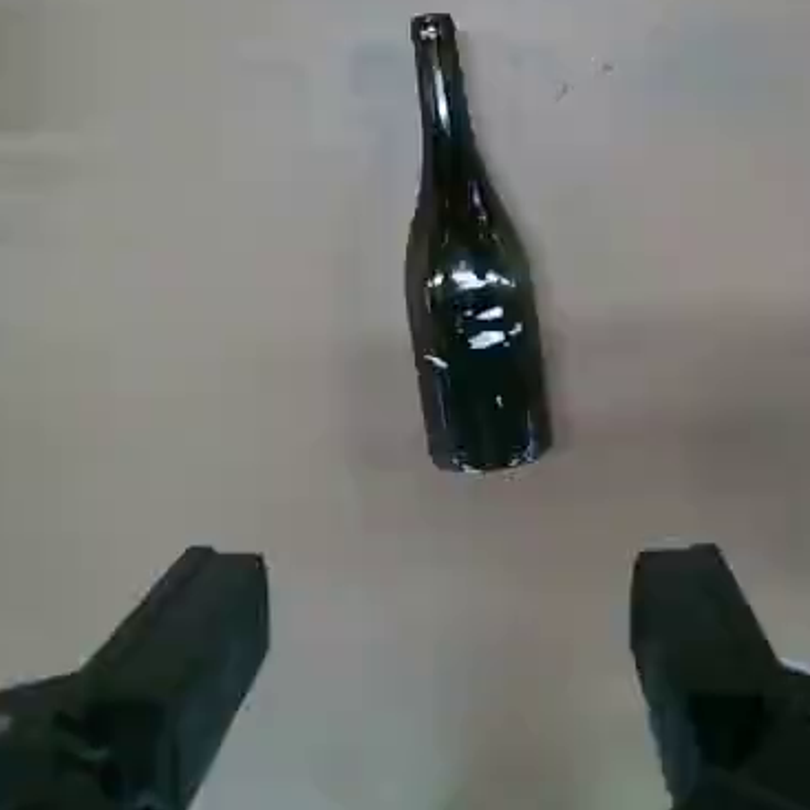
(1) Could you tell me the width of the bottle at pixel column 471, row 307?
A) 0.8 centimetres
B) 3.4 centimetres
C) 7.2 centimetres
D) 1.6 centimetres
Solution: C)
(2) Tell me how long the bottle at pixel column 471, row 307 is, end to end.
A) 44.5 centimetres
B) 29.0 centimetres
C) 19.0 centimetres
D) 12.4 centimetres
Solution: B)
